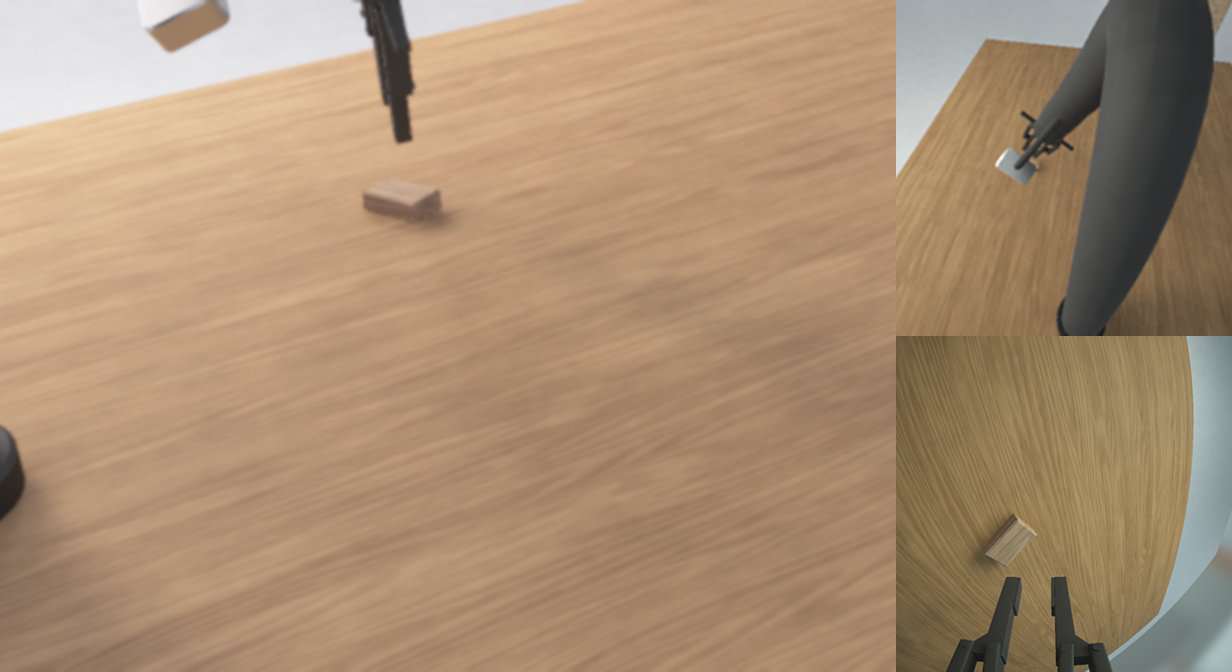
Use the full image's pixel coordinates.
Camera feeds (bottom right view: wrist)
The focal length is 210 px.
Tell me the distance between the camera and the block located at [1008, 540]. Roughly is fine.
About 7 inches
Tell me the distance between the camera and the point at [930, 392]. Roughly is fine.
About 4 inches
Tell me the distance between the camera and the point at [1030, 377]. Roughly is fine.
About 6 inches
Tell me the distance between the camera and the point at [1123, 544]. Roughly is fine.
About 12 inches
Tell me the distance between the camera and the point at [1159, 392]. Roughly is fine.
About 9 inches
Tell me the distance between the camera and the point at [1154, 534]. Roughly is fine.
About 13 inches
